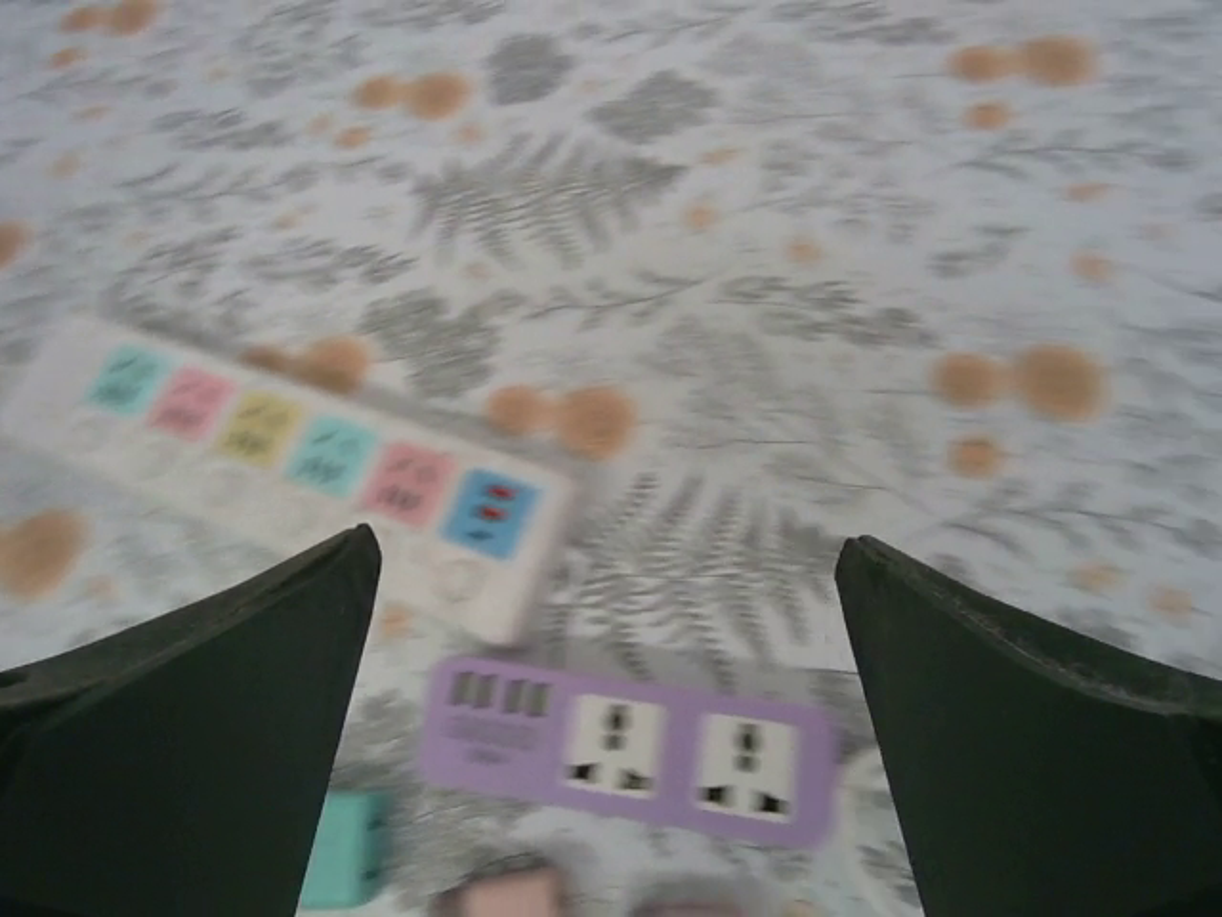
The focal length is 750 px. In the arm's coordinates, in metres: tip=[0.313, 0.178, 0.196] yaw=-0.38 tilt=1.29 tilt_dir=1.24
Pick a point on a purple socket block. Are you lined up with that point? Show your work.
Purple socket block: pixel (640, 749)
Where the gripper would land if it went straight down: (676, 676)
Gap right in the image ≈ -0.012 m
Gap up in the image ≈ -0.030 m
Image right, in the arm's axes = (cos(yaw), sin(yaw)) = (cos(-0.38), sin(-0.38)) = (0.929, -0.371)
Image up, in the arm's axes = (-sin(yaw), cos(yaw)) = (0.371, 0.929)
Move = gap right × image right + gap up × image up = -0.012 × (0.929, -0.371) + (-0.030) × (0.371, 0.929) = (-0.022, -0.023) m
Goal = tip + move = (0.313, 0.178) + (-0.022, -0.023) = (0.291, 0.155) m
Distance to move = √((-0.022)² + (-0.023)²) = 0.032 m
Lined up (within 0.02 m)? 0.032 ≥ 0.02, so no
